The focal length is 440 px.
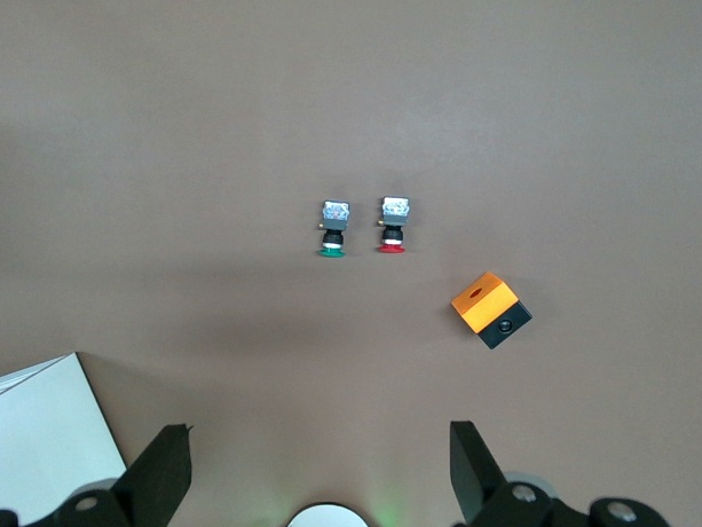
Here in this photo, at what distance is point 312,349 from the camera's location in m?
0.684

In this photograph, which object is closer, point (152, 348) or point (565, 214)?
point (565, 214)

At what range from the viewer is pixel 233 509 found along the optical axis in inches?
29.00

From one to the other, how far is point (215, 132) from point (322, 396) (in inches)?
16.89

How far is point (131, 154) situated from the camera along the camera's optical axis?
0.638 metres

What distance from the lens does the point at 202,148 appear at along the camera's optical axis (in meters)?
0.634

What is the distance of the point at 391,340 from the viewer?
2.226ft

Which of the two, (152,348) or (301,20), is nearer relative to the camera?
(301,20)

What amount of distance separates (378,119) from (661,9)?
0.398m

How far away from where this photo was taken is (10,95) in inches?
24.64

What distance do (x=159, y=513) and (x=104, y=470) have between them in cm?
67.0

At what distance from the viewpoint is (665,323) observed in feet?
2.182

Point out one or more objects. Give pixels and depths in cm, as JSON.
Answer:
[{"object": "white cabinet", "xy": [31, 433], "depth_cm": 55.8}]

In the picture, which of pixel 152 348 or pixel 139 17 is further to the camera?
pixel 152 348

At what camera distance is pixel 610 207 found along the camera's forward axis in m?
0.636

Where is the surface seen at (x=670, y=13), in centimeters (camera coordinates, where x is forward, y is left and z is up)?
(58.9, -42.4, 33.2)

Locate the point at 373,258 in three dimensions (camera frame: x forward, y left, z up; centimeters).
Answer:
(65.7, -3.4, 0.7)

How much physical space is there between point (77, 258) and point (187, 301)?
7.02 inches
